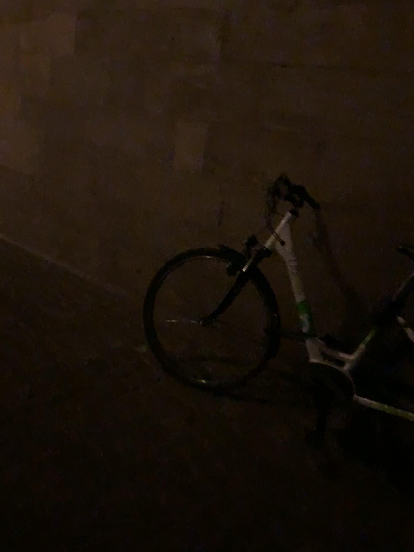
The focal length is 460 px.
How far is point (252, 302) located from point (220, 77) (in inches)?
49.3

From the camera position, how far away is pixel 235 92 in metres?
2.45

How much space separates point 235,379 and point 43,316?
1.24 meters

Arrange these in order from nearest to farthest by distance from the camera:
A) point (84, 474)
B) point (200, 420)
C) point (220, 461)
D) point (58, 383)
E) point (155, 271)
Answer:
1. point (84, 474)
2. point (220, 461)
3. point (200, 420)
4. point (58, 383)
5. point (155, 271)

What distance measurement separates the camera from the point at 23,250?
3.82 meters

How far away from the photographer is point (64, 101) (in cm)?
325

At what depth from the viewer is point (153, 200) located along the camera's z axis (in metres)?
2.91

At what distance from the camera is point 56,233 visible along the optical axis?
3562 millimetres

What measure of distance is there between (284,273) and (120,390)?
1048 millimetres

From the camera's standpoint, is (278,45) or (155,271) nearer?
(278,45)

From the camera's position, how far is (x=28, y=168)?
12.0 ft

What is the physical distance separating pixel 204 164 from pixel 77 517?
73.2 inches

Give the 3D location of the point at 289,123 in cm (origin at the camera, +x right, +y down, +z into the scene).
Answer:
(41, -74, 230)

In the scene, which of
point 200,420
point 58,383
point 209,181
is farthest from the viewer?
point 209,181

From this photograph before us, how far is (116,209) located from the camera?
3119 millimetres

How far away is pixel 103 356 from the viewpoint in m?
2.46

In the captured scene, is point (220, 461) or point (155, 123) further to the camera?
point (155, 123)

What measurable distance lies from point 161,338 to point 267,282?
0.75 m

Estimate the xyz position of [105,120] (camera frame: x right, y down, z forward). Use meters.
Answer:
(-0.67, -0.99, 3.05)

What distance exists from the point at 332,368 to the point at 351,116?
1.14 metres

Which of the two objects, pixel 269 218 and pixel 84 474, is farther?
pixel 269 218

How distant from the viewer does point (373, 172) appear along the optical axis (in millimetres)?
2088

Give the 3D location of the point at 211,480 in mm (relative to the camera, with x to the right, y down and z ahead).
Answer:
(19, 794, 1727)
